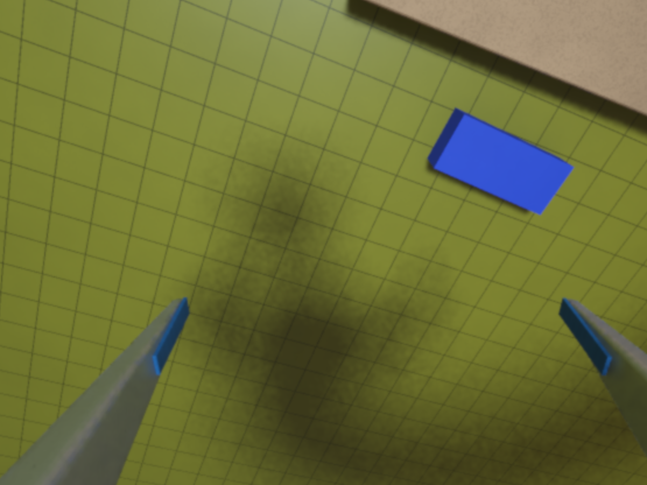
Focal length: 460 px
[request] Is the gap between the fingertips and the block seen at (498,162) smaller than 0.09 metres? (Y/N)
[reply] N.
[request] I'm aiming for the spot at pixel (550,138): left or right from here?
[reply] Right.
[request] From the tips of the fingers, how far is it to the spot at pixel (628,316)? A rough figure will do.
[reply] 0.30 metres.
